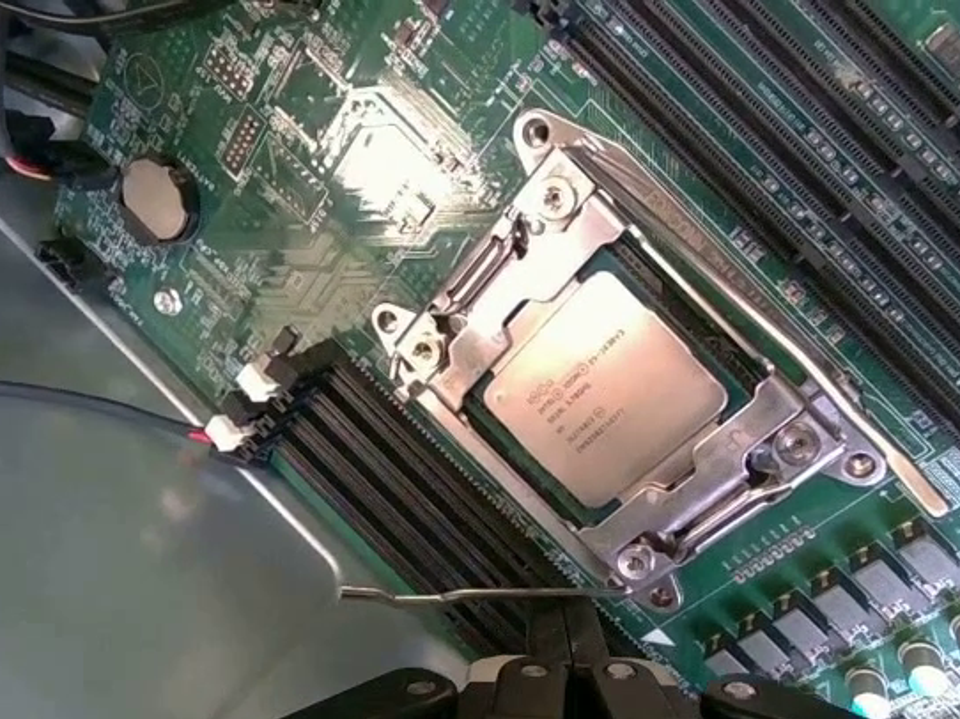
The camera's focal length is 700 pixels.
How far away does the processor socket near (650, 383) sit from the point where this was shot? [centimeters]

It's 14.6 centimeters away.

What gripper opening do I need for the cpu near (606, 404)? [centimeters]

Around 4.3 centimeters, I'd say.

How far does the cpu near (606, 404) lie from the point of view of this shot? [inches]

Depth: 6.0 inches.

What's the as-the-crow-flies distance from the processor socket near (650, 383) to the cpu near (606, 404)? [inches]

Best guess: 0.4 inches.

